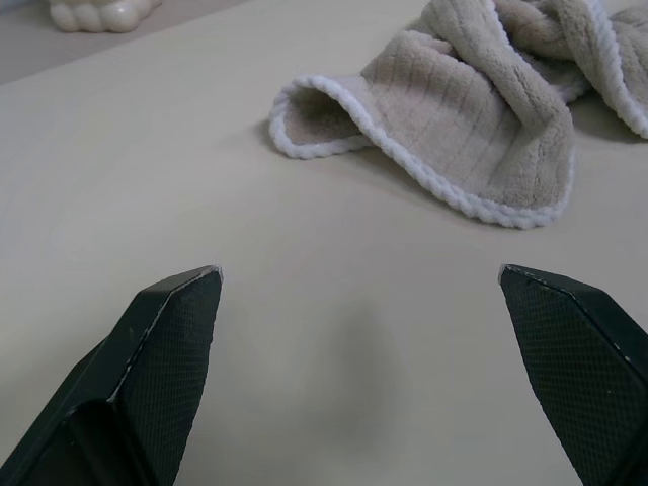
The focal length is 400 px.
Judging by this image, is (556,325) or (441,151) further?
(441,151)

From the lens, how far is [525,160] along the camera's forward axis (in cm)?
20.5

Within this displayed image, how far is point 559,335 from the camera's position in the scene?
0.077 meters

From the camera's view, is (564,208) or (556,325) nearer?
(556,325)

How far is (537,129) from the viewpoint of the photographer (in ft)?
0.686

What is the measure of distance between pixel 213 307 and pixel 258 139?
0.559 feet

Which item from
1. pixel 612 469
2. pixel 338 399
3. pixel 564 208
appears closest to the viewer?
pixel 612 469

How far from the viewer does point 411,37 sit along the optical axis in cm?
23.4

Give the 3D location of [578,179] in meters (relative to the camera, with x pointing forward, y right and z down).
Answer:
(0.206, 0.132, -0.034)

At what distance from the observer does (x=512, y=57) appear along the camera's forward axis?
222 millimetres

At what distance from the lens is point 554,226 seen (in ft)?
0.621

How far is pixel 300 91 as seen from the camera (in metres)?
0.228

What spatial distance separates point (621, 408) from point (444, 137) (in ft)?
0.616

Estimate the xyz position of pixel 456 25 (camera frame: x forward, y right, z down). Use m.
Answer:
(0.247, 0.082, -0.136)

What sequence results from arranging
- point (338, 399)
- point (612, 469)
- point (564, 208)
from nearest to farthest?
point (612, 469) → point (338, 399) → point (564, 208)

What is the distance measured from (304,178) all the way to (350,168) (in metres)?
0.026

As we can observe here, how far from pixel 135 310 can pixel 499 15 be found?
293 millimetres

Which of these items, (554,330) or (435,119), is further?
(435,119)

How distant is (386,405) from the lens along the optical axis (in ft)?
0.430

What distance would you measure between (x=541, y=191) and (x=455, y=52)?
0.357 ft

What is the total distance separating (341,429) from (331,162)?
0.479 ft

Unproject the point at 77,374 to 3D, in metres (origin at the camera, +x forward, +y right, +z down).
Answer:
(0.061, -0.038, 0.020)

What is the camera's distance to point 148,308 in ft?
0.230
